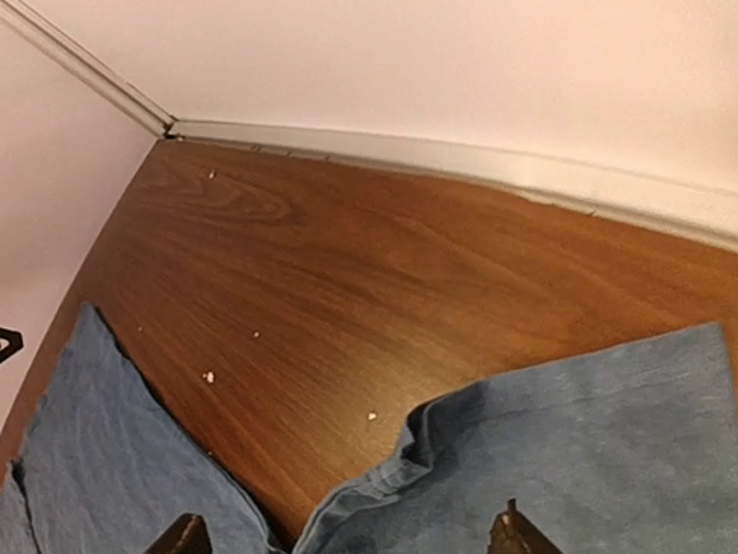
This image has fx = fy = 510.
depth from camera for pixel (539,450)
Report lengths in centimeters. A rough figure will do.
around 19 centimeters
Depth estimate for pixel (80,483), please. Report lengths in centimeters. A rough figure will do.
around 37 centimeters
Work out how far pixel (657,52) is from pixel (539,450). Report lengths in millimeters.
around 162 millimeters
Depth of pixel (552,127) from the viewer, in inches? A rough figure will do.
around 10 inches
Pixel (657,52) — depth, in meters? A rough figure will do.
around 0.16 meters
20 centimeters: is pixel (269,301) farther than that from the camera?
yes
